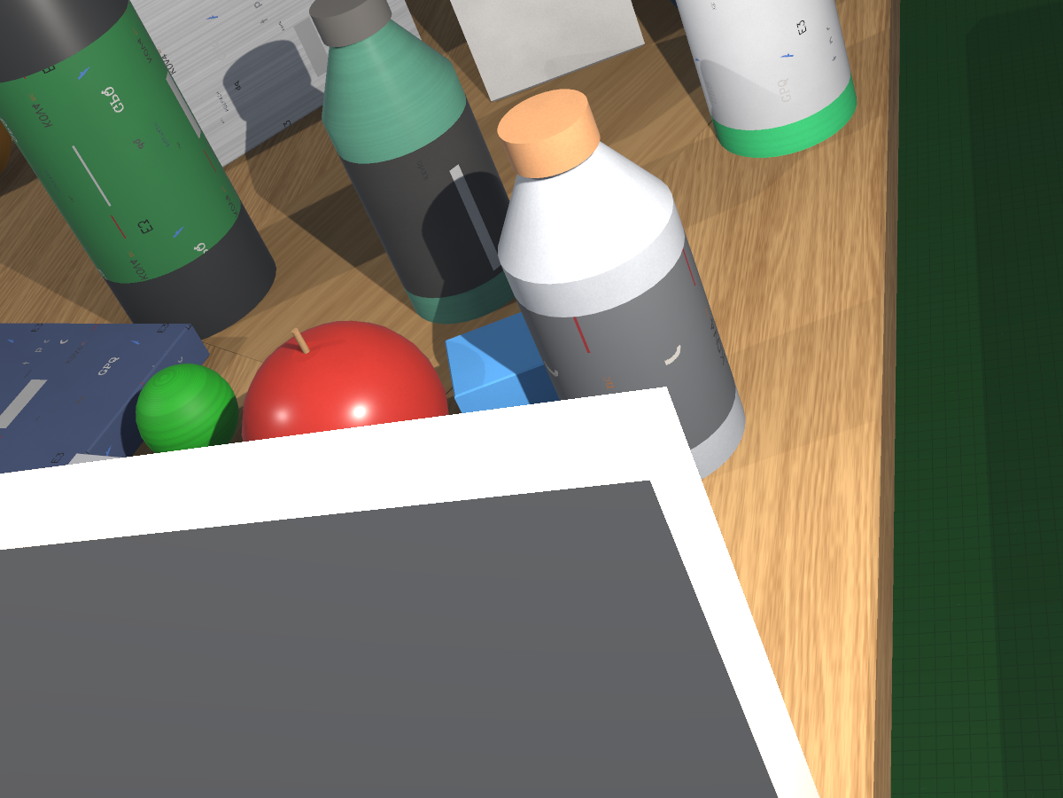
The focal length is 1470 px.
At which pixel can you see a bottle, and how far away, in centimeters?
[415, 160], 59.4 centimeters

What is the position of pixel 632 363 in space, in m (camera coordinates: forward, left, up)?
(0.486, -0.033, 0.012)

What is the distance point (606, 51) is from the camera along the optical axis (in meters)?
0.779

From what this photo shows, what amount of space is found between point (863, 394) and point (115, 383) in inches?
13.30

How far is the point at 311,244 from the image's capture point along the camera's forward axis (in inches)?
29.26

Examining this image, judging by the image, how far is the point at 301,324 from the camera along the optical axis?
2.261ft

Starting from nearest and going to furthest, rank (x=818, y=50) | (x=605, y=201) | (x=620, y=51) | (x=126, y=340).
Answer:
(x=605, y=201) < (x=818, y=50) < (x=126, y=340) < (x=620, y=51)

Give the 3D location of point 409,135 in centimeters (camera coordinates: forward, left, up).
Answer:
(58.8, 4.9, 10.5)

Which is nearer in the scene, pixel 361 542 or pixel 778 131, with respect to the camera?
pixel 361 542

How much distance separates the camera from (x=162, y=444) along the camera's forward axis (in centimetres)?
61.0

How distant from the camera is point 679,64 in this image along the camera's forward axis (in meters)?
0.753

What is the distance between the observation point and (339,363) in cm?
52.7

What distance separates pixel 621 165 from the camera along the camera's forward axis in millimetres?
471

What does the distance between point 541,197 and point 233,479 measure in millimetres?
237

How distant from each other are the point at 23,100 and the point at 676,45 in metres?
0.330

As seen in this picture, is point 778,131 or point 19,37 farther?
point 778,131

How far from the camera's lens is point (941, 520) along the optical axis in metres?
1.662

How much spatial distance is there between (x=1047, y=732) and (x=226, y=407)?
1069 mm
